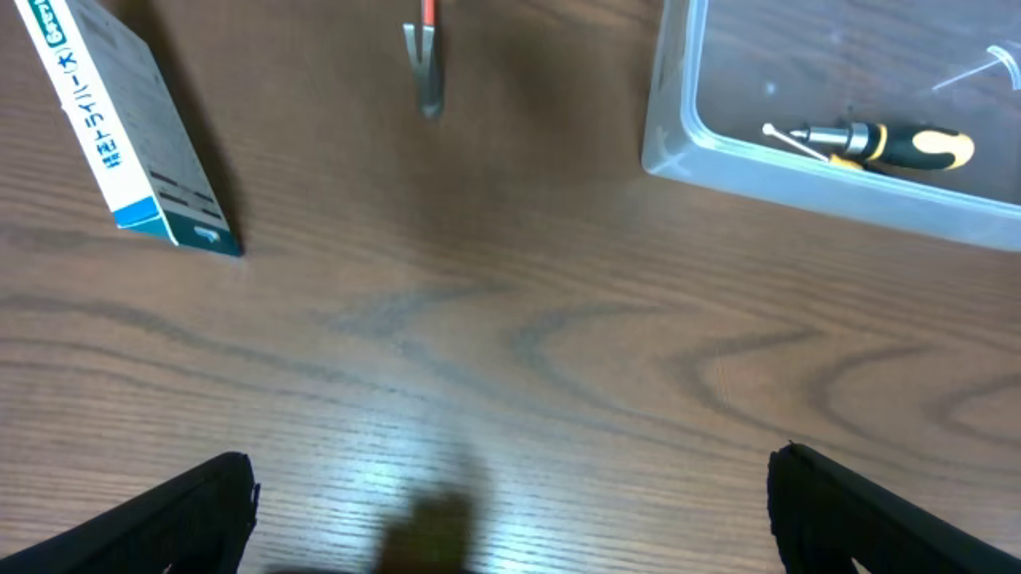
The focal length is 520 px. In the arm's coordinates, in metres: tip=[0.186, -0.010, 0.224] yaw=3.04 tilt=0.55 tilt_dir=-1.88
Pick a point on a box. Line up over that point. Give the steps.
Box: at (98, 58)
Where the gripper would land: (466, 369)
Gap right in the image ≈ -0.186 m
Gap up in the image ≈ 0.157 m
Image right, in the arm's axes = (cos(yaw), sin(yaw)) = (cos(3.04), sin(3.04)) = (-0.995, 0.101)
Image up, in the arm's axes = (-sin(yaw), cos(yaw)) = (-0.101, -0.995)
Move = gap right × image right + gap up × image up = -0.186 × (-0.995, 0.101) + 0.157 × (-0.101, -0.995) = (0.169, -0.175) m
Target = tip + move = (0.186, -0.010) + (0.169, -0.175) = (0.355, -0.185) m
Length of the move = √(0.169² + (-0.175)²) = 0.243 m
Lined up before the move (within 0.02 m)? 0.243 ≥ 0.02, so no
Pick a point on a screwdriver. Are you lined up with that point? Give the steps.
Screwdriver: at (919, 149)
Where the gripper would land: (466, 369)
Gap right in the image ≈ 0.304 m
Gap up in the image ≈ 0.151 m
Image right, in the arm's axes = (cos(yaw), sin(yaw)) = (cos(3.04), sin(3.04)) = (-0.995, 0.101)
Image up, in the arm's axes = (-sin(yaw), cos(yaw)) = (-0.101, -0.995)
Move = gap right × image right + gap up × image up = 0.304 × (-0.995, 0.101) + 0.151 × (-0.101, -0.995) = (-0.318, -0.120) m
Target = tip + move = (0.186, -0.010) + (-0.318, -0.120) = (-0.132, -0.130) m
Length of the move = √((-0.318)² + (-0.120)²) = 0.340 m
Lined up (within 0.02 m)? 0.340 ≥ 0.02, so no
